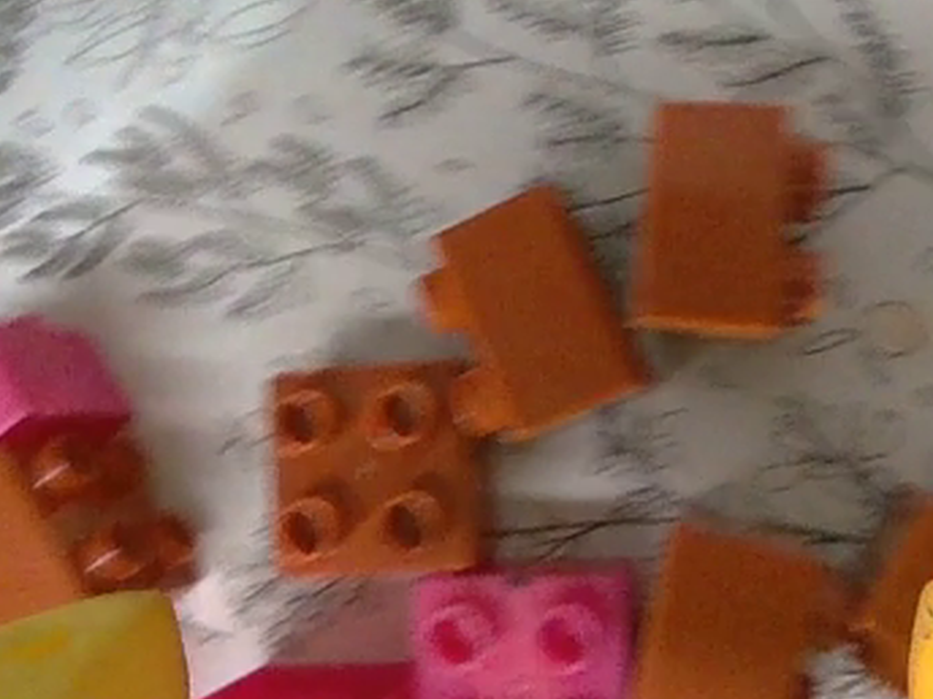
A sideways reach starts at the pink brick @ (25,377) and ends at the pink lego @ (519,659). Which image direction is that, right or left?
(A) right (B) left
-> A
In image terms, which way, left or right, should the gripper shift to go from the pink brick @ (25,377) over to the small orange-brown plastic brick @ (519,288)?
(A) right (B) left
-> A
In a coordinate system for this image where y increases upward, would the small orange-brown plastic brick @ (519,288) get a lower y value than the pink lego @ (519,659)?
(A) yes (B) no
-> B
